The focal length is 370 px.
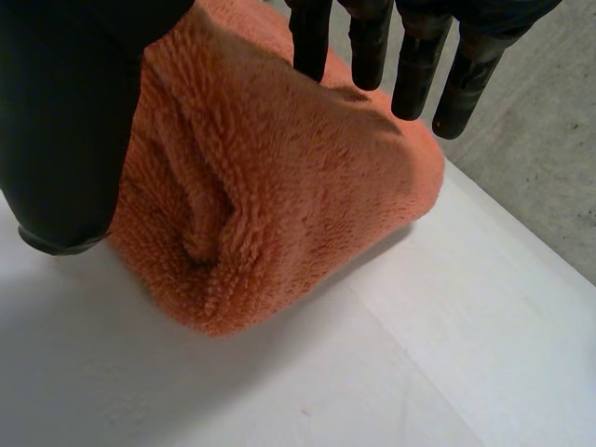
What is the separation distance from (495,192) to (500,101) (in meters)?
0.149

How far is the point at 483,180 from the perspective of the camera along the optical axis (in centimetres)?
62.1

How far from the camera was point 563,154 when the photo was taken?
553 millimetres

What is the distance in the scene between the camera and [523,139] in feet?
1.907

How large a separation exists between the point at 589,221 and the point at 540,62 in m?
0.252

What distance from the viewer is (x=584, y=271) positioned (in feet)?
1.812

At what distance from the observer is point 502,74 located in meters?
0.588

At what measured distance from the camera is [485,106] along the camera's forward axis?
0.608 m

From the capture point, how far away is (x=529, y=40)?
562 millimetres

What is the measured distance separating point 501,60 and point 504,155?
0.500 feet

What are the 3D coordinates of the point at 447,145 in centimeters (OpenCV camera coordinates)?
(27.1, -13.2, 64.8)

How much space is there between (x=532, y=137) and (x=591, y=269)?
0.720 ft

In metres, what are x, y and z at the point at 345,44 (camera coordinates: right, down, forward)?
(0.102, -0.359, 0.743)

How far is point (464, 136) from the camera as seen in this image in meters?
0.631

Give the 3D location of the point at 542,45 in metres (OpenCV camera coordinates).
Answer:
(0.377, -0.267, 0.554)

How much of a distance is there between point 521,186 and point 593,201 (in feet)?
0.315

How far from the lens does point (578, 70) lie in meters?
0.532
